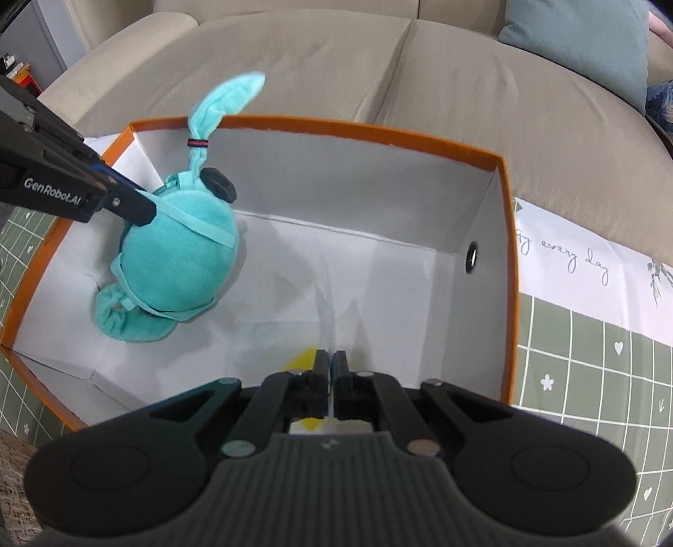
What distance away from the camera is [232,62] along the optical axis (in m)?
0.449

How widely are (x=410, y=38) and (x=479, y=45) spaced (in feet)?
0.470

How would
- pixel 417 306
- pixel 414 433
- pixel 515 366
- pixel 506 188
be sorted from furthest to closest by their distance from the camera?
pixel 417 306 → pixel 506 188 → pixel 515 366 → pixel 414 433

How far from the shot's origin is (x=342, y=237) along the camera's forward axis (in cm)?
26.6

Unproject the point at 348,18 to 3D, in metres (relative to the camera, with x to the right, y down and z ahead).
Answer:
(0.038, -0.613, 0.535)

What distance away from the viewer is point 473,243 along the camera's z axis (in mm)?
199

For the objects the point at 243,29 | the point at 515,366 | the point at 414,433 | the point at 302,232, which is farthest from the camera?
the point at 243,29

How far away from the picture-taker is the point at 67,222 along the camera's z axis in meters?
0.168

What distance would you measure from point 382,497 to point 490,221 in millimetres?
164

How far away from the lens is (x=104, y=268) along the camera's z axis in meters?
0.214

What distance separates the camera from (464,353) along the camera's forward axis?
17.2 cm

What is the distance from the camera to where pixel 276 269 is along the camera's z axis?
0.841 feet

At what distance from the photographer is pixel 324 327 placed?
0.229 meters

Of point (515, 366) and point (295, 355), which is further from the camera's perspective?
point (295, 355)

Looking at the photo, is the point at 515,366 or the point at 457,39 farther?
the point at 457,39

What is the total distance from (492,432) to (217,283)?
19.6 centimetres

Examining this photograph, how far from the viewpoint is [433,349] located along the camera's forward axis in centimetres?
22.1

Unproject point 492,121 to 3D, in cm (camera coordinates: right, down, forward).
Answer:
(21.1, -21.3, 33.5)

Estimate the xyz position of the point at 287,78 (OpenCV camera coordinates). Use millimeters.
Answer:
(-68, -309, 400)

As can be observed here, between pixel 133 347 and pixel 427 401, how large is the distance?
0.828ft

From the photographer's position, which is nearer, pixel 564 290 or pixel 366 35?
pixel 564 290

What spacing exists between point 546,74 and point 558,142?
0.241 meters

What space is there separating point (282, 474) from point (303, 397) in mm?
44
